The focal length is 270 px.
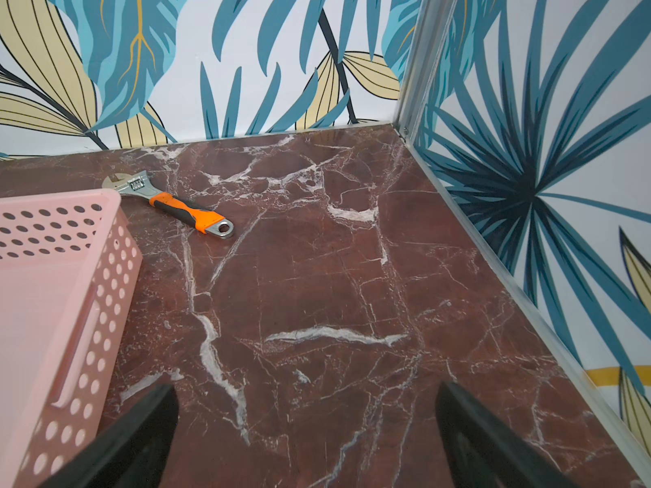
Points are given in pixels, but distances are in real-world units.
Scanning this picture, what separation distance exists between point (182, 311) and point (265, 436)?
13.1cm

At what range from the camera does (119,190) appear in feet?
1.105

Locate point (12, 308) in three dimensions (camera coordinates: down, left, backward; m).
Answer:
(0.058, 0.304, -0.242)

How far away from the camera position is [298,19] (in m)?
0.390

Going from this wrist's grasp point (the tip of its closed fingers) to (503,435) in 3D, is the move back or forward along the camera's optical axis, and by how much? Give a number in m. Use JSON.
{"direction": "back", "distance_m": 0.023}

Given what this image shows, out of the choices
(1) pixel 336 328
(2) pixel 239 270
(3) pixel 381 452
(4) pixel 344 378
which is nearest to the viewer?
(3) pixel 381 452

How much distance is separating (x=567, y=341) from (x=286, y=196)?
1.172ft

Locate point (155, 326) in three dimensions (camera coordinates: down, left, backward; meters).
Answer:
(0.073, 0.161, -0.248)

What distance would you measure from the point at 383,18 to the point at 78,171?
0.498 metres

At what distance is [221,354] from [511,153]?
15.25 inches

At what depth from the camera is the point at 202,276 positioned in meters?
0.283

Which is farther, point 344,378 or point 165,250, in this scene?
point 165,250

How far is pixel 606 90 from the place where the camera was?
0.254 meters

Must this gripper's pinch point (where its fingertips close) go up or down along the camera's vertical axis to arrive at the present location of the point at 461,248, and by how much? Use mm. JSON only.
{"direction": "up", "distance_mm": 45}

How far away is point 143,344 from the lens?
9.33 inches

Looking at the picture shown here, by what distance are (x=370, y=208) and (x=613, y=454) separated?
28.4cm

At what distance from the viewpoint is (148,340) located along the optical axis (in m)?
0.239

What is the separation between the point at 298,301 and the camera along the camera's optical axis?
27.7 centimetres

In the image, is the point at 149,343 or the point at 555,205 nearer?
the point at 149,343

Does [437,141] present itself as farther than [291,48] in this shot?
Yes

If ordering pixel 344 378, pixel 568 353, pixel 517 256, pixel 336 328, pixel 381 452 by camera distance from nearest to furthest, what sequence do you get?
pixel 381 452 < pixel 344 378 < pixel 336 328 < pixel 568 353 < pixel 517 256

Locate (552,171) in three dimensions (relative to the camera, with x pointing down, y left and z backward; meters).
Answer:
(-0.071, -0.237, -0.307)

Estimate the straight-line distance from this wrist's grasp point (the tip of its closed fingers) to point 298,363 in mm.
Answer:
155

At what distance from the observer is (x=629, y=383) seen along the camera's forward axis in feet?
0.899

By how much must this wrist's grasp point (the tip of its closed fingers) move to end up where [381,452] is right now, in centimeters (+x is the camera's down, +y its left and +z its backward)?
(9.5, -4.7, -11.4)

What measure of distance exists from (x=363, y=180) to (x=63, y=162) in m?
0.447

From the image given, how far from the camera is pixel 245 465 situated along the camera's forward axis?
19.6 cm
